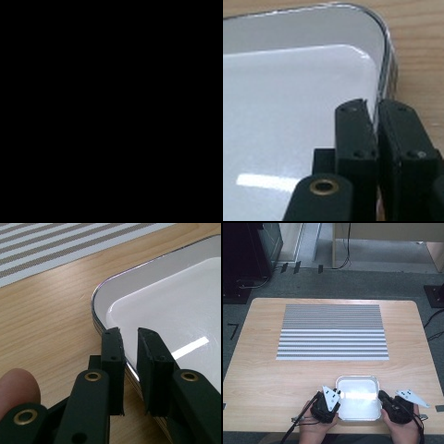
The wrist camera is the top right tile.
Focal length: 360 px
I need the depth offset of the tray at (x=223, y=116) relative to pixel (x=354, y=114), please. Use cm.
About 7.9 cm further away.

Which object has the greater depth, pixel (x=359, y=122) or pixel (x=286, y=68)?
Looks like pixel (x=286, y=68).

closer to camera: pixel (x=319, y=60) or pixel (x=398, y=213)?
I'd say pixel (x=398, y=213).

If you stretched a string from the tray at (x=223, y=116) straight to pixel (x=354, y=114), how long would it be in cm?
About 9.9 cm apart.

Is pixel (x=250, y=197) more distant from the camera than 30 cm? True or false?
False.

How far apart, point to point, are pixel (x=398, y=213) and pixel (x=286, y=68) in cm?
Straight line: 11.7 cm.

